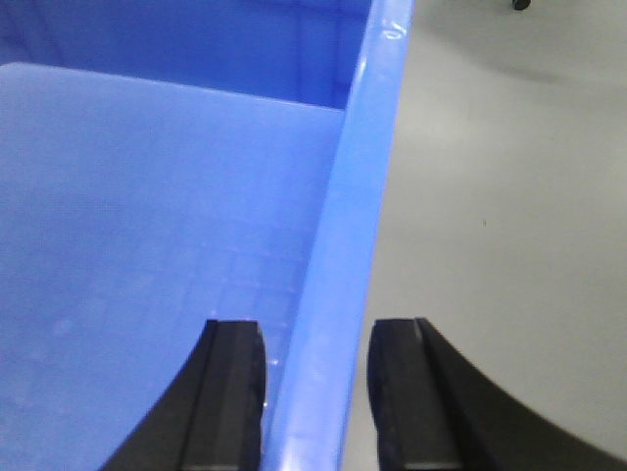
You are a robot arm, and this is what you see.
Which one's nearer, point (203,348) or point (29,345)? point (203,348)
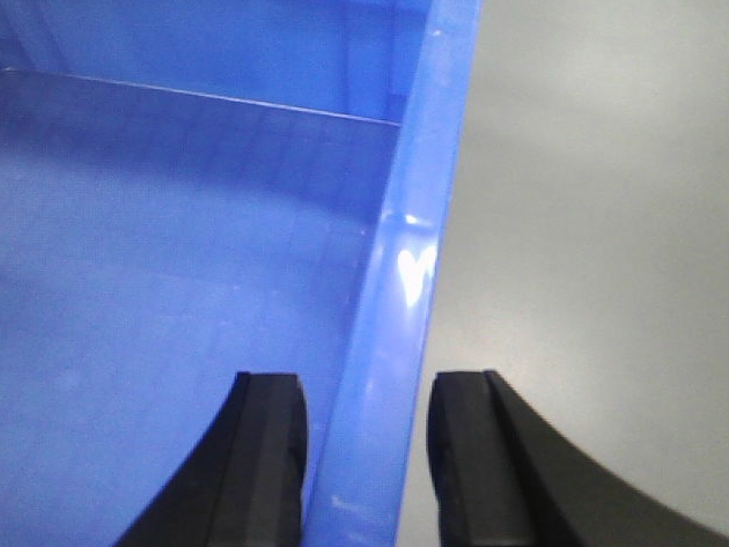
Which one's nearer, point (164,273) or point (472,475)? point (472,475)
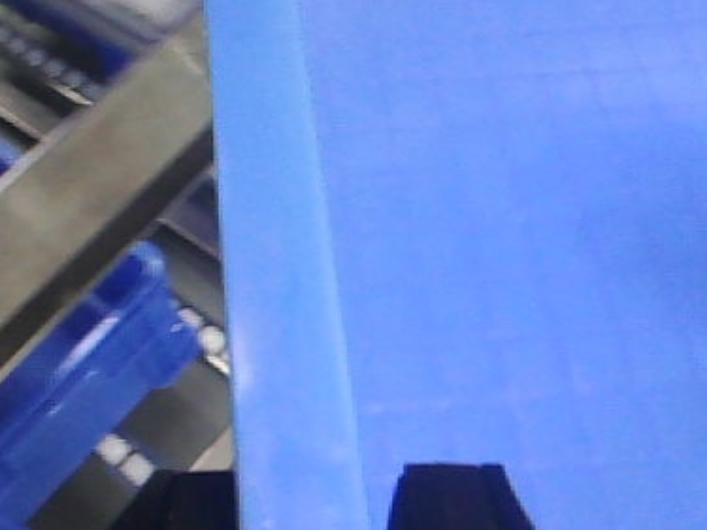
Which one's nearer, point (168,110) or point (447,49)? point (447,49)
